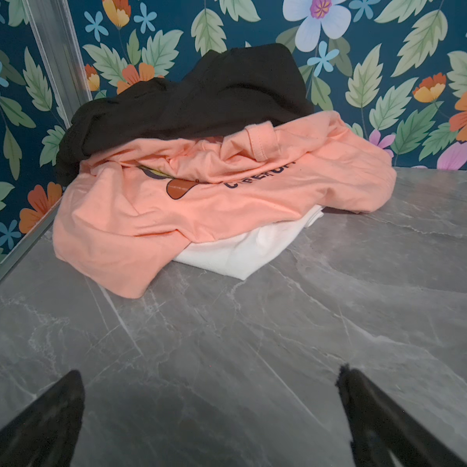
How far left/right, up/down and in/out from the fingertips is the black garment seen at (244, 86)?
Roughly 3.4 cm right, 9.7 cm up and 26.5 cm forward.
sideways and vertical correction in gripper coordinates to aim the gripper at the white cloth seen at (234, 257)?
In gripper coordinates, pointing the fingers straight at the white cloth seen at (234, 257) calls for a shift of 1.8 cm right and 3.5 cm down.
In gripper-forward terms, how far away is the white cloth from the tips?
Around 14.3 cm forward.
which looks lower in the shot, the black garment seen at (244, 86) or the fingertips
In the shot, the fingertips appear lower than the black garment seen at (244, 86).
